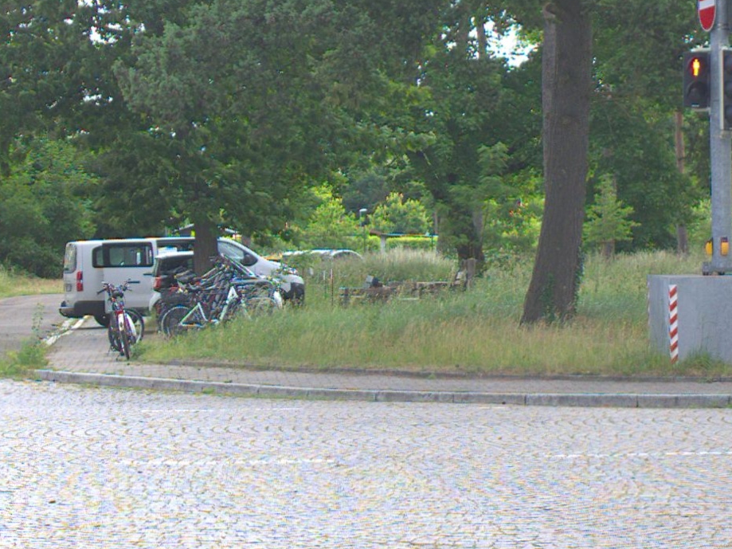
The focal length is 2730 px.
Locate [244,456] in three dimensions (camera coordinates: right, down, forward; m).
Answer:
(-0.89, 1.32, 19.91)

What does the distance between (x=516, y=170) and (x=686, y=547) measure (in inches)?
2155

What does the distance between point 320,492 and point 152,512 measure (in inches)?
67.7

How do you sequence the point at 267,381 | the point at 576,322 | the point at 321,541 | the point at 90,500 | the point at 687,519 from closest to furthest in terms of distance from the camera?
the point at 321,541
the point at 687,519
the point at 90,500
the point at 267,381
the point at 576,322

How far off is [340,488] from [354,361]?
47.1 feet

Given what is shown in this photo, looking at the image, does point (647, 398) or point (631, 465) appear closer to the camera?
point (631, 465)

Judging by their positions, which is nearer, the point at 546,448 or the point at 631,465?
the point at 631,465

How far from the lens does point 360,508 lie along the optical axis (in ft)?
52.7

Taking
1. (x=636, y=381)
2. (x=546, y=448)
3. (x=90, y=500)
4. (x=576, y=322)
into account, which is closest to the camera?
(x=90, y=500)

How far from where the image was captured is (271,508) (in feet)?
52.8

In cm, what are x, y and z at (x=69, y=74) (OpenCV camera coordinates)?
(-525, -352, 4828)

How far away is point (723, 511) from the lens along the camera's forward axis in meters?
15.8

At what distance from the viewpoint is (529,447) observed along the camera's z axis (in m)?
20.5

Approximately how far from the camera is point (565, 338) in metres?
31.1

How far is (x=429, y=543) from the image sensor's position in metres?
14.3

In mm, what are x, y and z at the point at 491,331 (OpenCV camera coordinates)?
(1589, 711, 34695)

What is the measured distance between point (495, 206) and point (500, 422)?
153 ft

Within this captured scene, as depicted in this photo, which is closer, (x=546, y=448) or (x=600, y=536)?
(x=600, y=536)

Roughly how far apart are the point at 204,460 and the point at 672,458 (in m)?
3.35

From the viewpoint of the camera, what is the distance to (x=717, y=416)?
24.0 m

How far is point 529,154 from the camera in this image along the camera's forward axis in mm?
68337

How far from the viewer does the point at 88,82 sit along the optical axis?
47.6 metres

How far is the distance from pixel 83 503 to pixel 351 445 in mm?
4533
